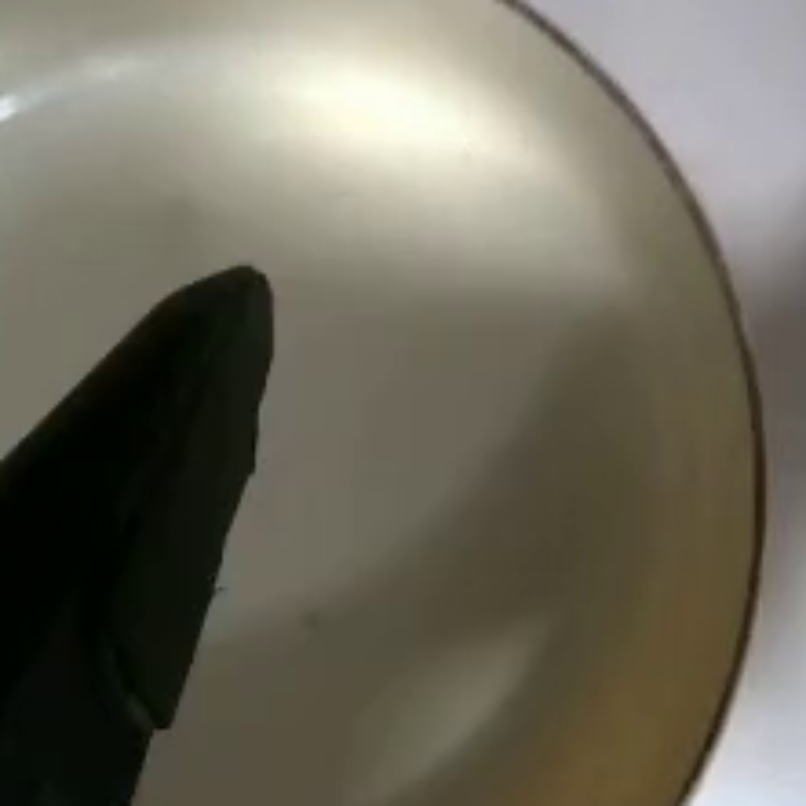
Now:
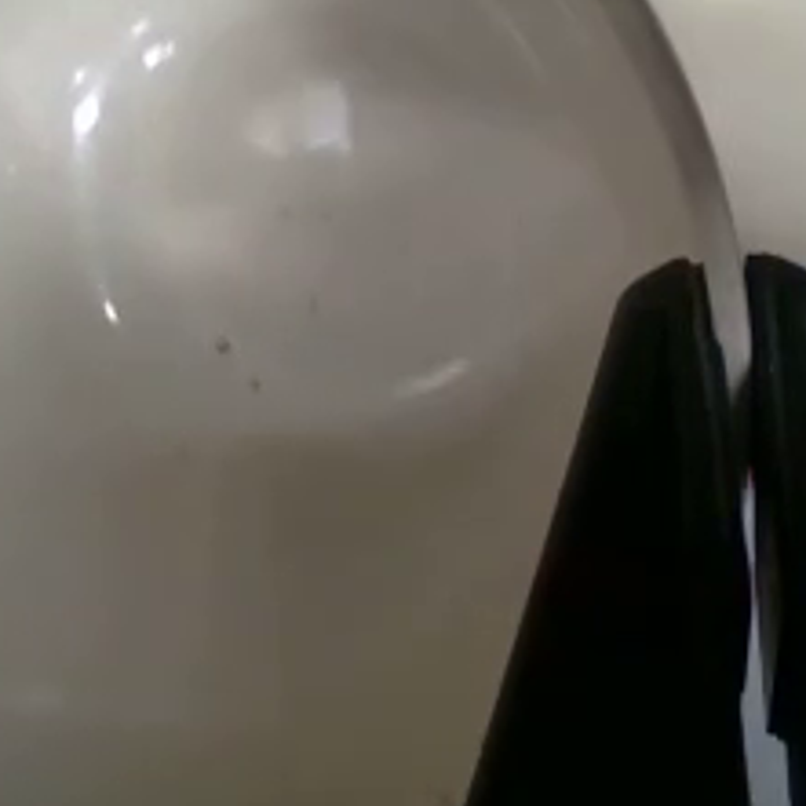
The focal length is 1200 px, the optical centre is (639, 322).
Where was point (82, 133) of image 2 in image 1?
out of view
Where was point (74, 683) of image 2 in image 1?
out of view
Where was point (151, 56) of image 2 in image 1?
out of view
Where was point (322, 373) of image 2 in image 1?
out of view
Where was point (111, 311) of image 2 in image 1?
out of view
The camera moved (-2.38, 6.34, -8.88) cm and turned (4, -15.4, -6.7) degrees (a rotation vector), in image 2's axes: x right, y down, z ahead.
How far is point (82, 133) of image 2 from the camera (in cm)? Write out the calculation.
In image 1: out of view, so can't triangulate
Depth by eye ≈ 17.7 cm
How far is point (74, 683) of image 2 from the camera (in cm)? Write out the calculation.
In image 1: out of view, so can't triangulate
Depth by eye ≈ 16.3 cm
